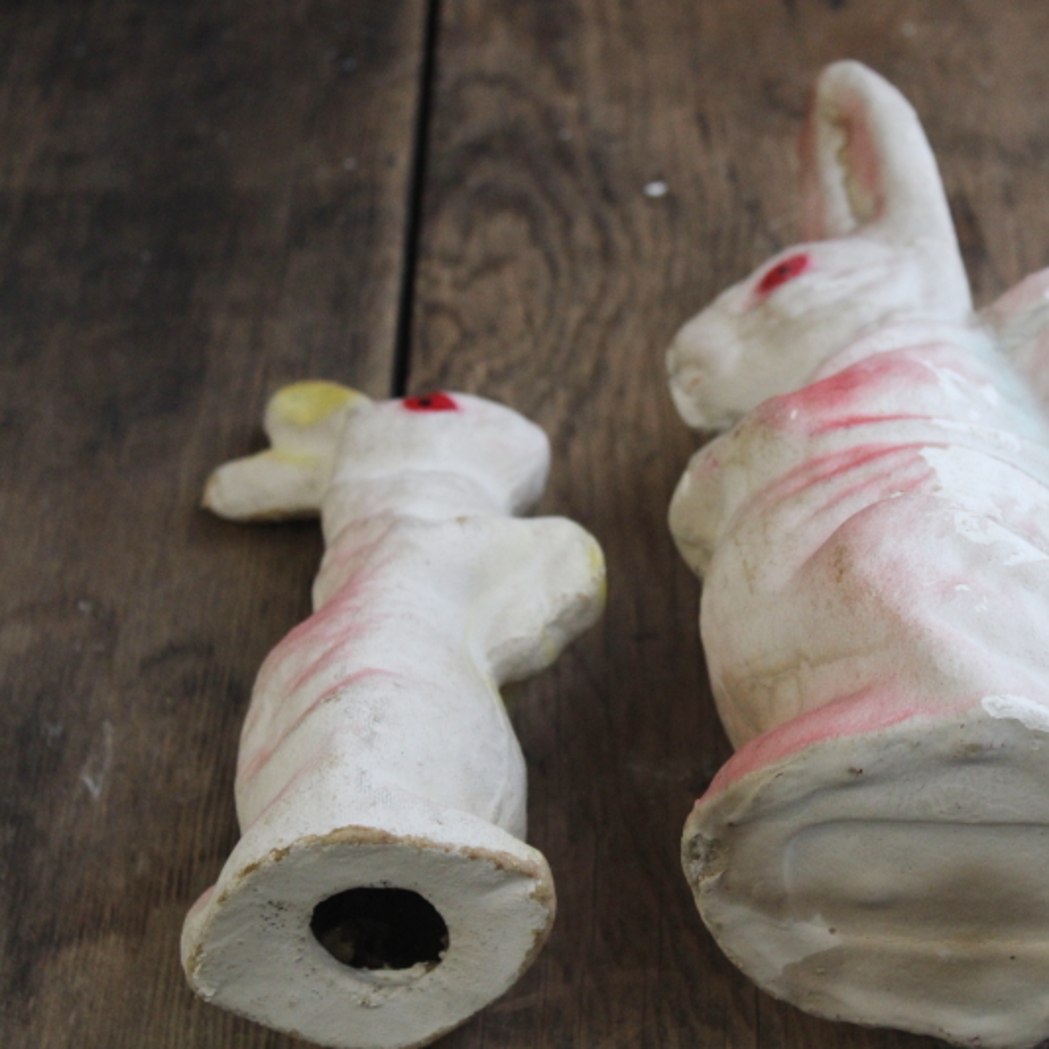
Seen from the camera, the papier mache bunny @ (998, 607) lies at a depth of 43.1 cm.
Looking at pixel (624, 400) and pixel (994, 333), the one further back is pixel (624, 400).
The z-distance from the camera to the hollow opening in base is 45.9 cm.
